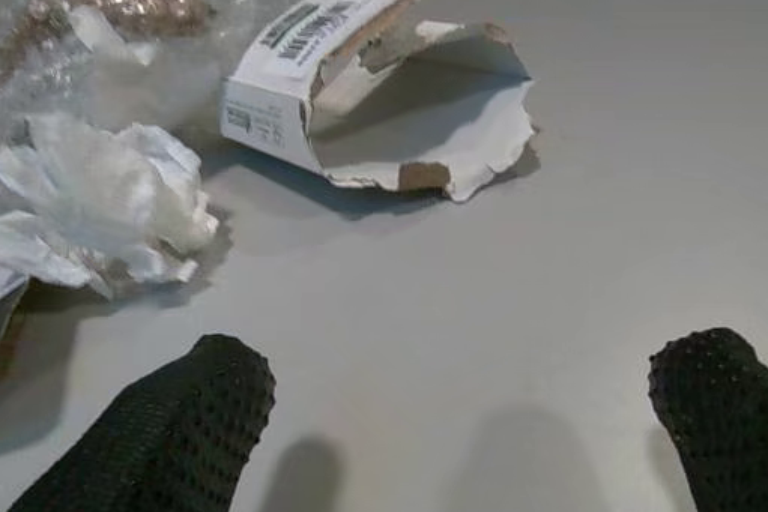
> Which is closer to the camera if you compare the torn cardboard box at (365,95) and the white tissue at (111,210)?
white tissue
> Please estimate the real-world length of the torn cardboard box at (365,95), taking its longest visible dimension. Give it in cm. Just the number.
10.5
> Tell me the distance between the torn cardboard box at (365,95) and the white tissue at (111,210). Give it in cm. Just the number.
10.9
